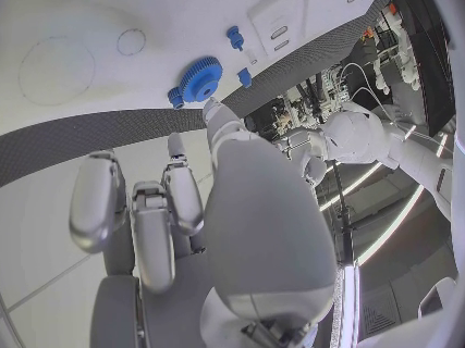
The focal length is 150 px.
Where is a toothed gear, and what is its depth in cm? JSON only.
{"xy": [199, 81], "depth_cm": 17.7}
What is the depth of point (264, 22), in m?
0.13
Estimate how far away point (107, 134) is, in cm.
20.2
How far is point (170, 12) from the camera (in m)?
0.09
